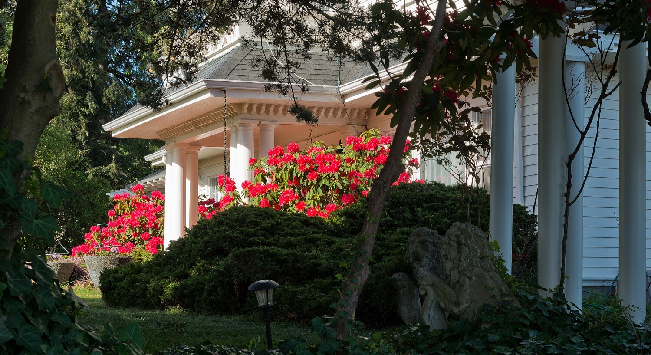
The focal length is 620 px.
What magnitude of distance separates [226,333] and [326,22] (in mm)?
3470

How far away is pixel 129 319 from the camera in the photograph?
283 inches

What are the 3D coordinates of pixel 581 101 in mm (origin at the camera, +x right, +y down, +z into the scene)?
(2783, -829, 6773)

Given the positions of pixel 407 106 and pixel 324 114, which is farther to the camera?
pixel 324 114

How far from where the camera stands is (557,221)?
486 cm

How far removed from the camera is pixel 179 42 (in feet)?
29.2

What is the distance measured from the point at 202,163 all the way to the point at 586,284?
1443 cm

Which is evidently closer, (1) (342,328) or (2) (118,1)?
(1) (342,328)

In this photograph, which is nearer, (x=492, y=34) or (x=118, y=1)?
(x=492, y=34)

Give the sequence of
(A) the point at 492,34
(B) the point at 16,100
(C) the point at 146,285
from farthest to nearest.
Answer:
(C) the point at 146,285
(A) the point at 492,34
(B) the point at 16,100

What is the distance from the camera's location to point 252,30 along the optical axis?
8.21m

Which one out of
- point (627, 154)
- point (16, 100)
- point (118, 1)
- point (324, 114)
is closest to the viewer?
point (16, 100)

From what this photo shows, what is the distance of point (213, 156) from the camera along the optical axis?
2033 centimetres

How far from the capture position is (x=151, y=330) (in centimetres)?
623

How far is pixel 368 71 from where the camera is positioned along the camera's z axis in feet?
37.2

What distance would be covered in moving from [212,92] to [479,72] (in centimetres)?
733

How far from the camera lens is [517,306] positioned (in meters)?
4.37

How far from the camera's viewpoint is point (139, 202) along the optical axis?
16375 millimetres

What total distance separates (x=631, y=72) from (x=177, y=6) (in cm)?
487

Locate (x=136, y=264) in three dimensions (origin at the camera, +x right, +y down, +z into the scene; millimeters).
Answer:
(-3021, 1394, 9977)

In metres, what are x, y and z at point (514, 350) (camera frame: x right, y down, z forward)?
(1.21, 1.11, 3.97)

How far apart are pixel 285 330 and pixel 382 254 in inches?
73.7

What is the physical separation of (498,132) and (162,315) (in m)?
4.83
